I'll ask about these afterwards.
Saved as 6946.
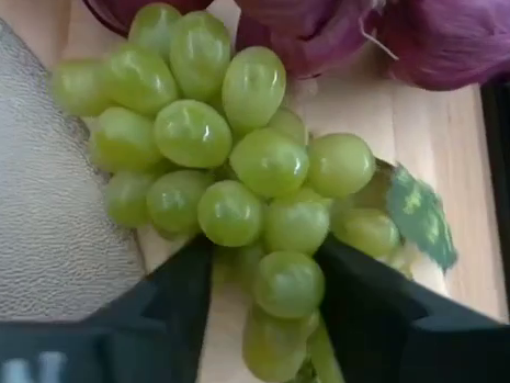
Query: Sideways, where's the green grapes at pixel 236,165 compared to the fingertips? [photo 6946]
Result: 0.7 cm left
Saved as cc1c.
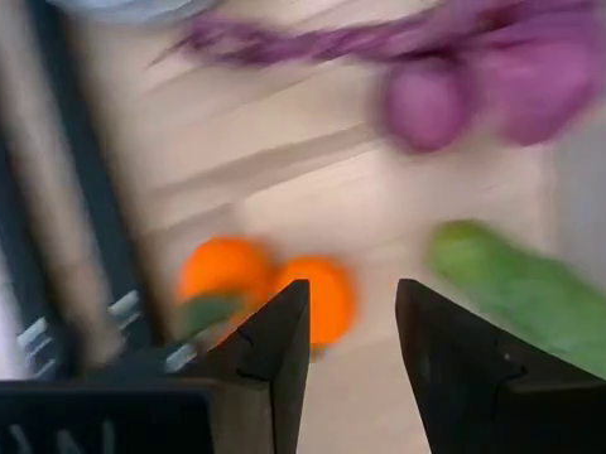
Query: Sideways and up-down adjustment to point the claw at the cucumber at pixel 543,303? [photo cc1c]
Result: 8.9 cm right, 3.3 cm down
